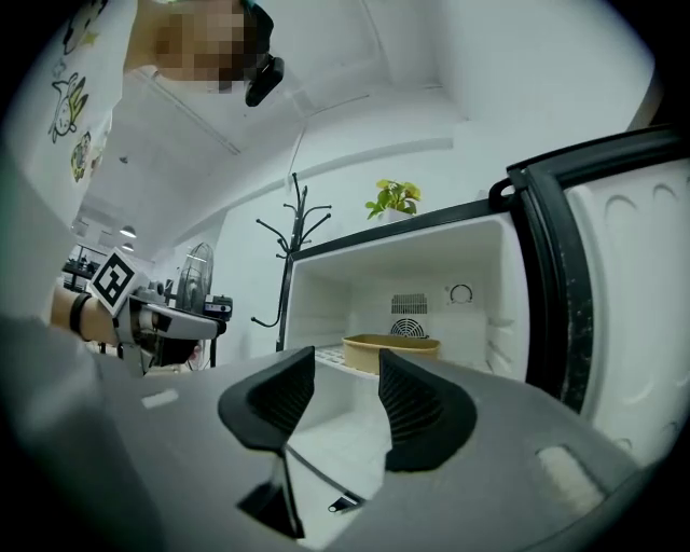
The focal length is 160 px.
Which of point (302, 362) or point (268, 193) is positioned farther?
point (268, 193)

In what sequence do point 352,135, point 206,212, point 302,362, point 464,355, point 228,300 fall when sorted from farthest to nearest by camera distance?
point 206,212 > point 352,135 > point 228,300 > point 464,355 > point 302,362

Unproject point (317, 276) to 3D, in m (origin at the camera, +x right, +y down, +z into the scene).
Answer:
(-0.065, 0.014, 0.387)

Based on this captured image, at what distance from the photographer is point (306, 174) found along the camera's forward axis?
45.64 inches

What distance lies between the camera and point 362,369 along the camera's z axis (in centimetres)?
24.2

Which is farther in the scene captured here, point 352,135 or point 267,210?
point 267,210

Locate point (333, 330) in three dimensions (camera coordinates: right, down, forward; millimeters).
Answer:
(-28, 156, 411)

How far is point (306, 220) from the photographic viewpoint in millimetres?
1029

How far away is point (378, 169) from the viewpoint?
930 mm

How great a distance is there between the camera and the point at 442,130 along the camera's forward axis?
0.766 m

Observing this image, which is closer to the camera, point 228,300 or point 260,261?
point 228,300

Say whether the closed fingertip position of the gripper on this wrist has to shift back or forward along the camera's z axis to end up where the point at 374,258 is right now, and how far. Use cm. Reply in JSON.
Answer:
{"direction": "forward", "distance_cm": 16.4}

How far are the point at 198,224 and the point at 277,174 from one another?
1751mm

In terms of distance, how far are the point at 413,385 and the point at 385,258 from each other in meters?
0.213

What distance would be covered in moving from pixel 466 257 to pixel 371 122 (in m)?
1.418

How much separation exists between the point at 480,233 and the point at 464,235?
0.062ft

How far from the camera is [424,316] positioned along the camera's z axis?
0.341 metres

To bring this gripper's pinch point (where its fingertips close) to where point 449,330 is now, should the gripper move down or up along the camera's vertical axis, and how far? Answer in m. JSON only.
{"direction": "down", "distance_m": 0.073}

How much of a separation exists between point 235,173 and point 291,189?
134.7 cm

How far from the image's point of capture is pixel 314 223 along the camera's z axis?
992 mm

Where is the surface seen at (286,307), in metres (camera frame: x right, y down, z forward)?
(-0.126, 0.080, 0.337)

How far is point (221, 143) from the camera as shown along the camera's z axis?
1.773 metres

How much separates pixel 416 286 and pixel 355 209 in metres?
0.679

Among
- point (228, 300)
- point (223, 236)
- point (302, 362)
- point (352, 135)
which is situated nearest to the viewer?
point (302, 362)

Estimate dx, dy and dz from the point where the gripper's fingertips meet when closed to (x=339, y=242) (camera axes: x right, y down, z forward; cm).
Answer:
(-0.2, -10.2, 16.7)

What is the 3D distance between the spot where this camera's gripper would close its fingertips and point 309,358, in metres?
0.018

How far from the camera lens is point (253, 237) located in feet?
4.053
